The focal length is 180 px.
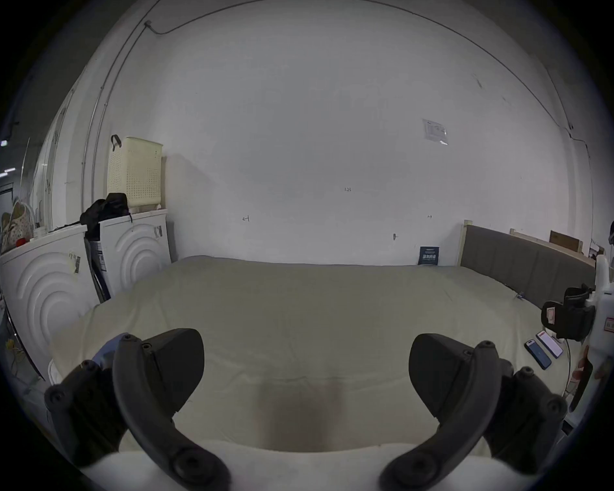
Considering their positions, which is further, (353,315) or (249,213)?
(249,213)

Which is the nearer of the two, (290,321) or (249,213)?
(290,321)

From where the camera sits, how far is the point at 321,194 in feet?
3.575

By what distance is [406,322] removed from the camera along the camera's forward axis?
1.698 feet

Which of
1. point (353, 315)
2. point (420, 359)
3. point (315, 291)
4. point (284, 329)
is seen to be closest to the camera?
point (420, 359)

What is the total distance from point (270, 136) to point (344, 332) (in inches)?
44.15

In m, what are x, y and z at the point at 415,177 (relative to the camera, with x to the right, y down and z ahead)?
(0.717, -0.455, 1.037)

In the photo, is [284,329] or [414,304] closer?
[284,329]

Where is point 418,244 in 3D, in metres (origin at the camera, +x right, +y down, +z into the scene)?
(0.777, -0.009, 1.138)

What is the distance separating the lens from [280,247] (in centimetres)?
117.2

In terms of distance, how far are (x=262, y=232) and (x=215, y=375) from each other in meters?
0.925

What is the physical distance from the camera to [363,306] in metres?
0.638

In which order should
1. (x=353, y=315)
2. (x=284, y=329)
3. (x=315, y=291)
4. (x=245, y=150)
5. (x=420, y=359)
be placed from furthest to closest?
1. (x=245, y=150)
2. (x=315, y=291)
3. (x=353, y=315)
4. (x=284, y=329)
5. (x=420, y=359)

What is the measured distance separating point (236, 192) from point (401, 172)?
1.075 m

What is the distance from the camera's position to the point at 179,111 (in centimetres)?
94.9

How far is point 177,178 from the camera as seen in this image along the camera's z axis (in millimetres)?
1081

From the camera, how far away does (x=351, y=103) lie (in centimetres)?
93.9

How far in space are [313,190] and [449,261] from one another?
1.159 m

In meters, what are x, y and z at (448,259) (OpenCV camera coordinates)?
(1.089, 0.104, 1.146)

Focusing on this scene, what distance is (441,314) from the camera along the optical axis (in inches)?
20.87

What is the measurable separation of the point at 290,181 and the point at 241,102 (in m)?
0.683

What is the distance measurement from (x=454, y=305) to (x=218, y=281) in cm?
105.6

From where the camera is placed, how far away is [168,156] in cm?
103.8
